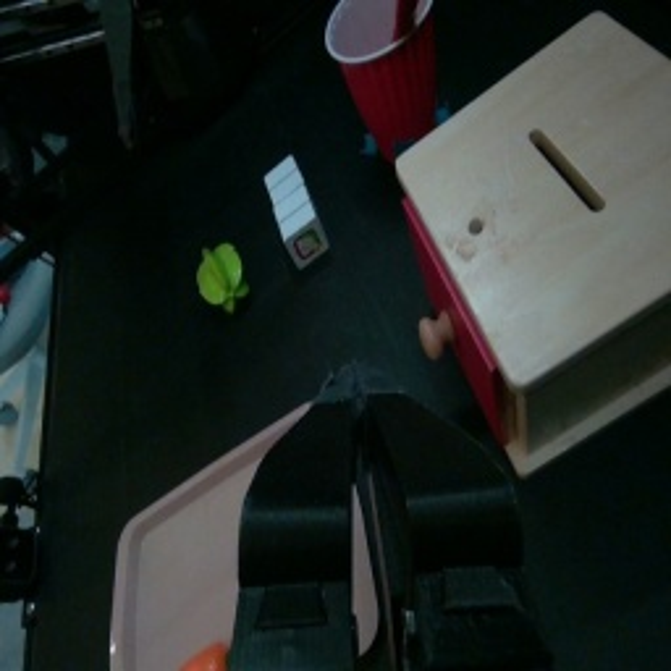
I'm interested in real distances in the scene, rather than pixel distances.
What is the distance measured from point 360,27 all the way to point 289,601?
403mm

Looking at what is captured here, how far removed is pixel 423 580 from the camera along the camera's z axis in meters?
0.073

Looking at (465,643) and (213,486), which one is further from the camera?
(213,486)

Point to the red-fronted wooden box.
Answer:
[562, 239]

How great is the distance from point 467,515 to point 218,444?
0.336 m

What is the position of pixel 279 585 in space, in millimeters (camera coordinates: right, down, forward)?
(-10, 33, 71)

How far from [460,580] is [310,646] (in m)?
0.027

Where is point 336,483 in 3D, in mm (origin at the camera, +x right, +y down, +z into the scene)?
(0, 22, 80)

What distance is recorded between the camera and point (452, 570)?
71 millimetres

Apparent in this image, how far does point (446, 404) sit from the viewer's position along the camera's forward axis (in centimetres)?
30.4

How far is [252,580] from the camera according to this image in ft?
0.234

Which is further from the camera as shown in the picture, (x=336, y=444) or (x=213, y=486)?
(x=213, y=486)

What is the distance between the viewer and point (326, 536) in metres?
0.071

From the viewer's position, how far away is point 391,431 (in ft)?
0.318

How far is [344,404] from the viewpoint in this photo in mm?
110

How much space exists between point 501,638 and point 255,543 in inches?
1.65

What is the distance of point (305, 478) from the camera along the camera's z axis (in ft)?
0.267

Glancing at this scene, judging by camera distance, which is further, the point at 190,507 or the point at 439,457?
the point at 190,507

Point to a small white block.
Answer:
[297, 213]
